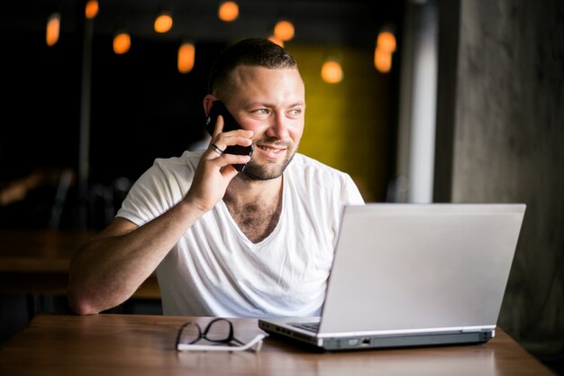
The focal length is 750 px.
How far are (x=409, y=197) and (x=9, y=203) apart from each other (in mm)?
4988

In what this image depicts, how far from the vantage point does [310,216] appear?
2.22 meters

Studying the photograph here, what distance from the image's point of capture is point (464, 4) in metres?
3.89

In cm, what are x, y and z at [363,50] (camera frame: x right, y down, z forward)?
(115, -195, 1068)

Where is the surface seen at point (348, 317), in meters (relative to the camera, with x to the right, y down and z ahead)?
(0.13, 0.26, 1.51)

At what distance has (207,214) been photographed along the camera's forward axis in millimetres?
2137

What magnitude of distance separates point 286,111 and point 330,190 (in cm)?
30

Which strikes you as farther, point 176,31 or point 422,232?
point 176,31

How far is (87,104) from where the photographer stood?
34.3 ft

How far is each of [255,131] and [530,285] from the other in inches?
93.7

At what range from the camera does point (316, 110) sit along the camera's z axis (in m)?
10.5

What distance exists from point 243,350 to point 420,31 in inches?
348

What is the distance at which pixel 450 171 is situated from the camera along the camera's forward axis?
3.98m

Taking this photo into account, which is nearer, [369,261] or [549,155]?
[369,261]

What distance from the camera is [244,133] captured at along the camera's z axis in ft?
6.65

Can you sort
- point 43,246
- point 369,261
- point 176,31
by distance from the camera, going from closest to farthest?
1. point 369,261
2. point 43,246
3. point 176,31

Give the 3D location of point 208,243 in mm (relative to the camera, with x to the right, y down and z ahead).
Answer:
(-206, 154, 2113)

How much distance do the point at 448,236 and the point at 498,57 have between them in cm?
265

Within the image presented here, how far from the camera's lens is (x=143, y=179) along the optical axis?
215cm

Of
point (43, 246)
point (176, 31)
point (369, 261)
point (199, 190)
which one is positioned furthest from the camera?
point (176, 31)

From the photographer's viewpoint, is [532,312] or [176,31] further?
[176,31]

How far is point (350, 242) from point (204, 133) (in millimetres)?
8462

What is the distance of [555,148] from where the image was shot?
396 centimetres
